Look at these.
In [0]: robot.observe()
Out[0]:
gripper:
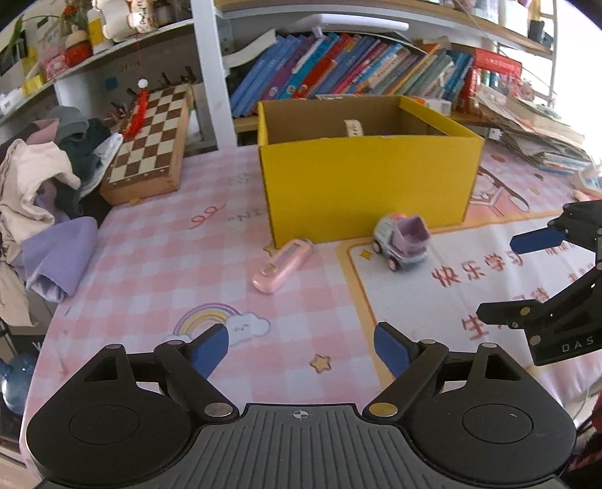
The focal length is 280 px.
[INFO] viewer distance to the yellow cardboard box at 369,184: 26.1 cm
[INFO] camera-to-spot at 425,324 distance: 22.3 cm
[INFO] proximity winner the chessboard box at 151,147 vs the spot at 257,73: the chessboard box at 151,147
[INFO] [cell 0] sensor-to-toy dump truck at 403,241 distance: 24.4 cm
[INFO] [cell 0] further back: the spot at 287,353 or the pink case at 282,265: the pink case at 282,265
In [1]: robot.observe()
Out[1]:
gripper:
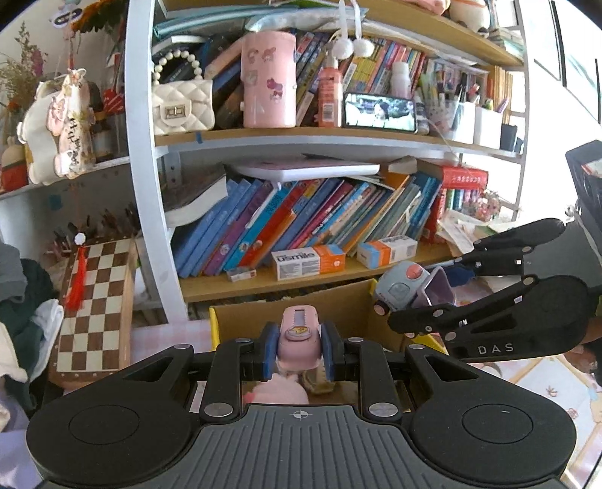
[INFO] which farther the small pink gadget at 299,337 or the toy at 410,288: the toy
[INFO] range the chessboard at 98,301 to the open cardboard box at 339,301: 38.8 cm
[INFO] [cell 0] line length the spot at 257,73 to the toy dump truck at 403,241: 52.0 cm
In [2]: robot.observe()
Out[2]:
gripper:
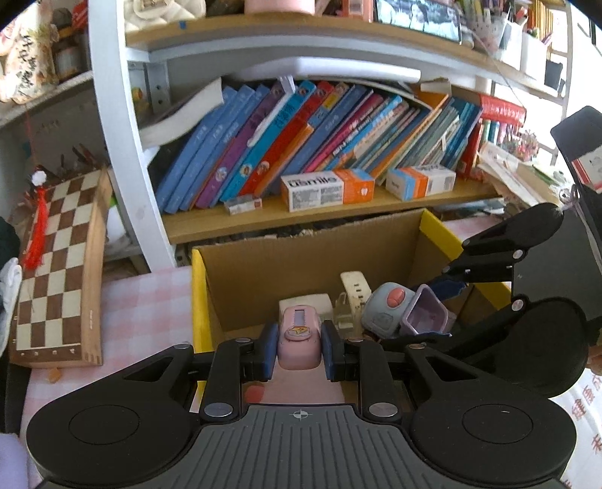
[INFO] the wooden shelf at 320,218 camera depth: 43.3 cm
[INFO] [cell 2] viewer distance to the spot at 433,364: 8.2 cm
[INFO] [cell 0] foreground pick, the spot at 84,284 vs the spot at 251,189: the spot at 84,284
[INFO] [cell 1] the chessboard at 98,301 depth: 36.8 cm
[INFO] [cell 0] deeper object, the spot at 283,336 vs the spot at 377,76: the spot at 377,76
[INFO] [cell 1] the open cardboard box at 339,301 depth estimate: 39.8 cm
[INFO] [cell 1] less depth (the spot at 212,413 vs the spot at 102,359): the spot at 212,413
